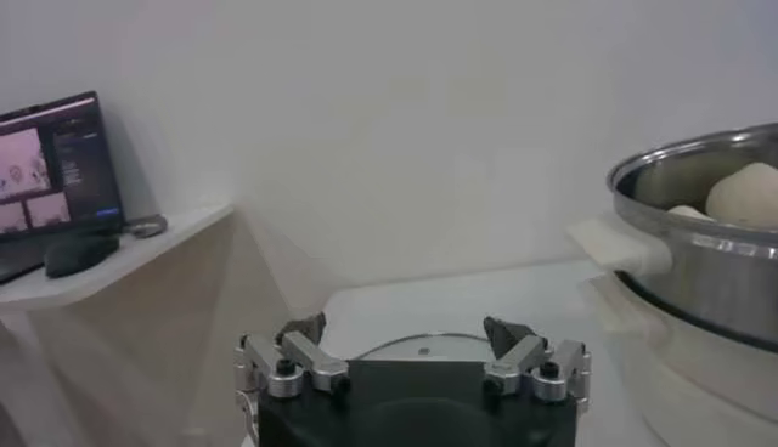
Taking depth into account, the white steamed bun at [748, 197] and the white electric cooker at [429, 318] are 40.1 cm apart.
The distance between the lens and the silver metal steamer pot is 23.7 cm.
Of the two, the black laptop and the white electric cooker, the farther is the black laptop.
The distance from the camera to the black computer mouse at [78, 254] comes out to 53.5 cm.
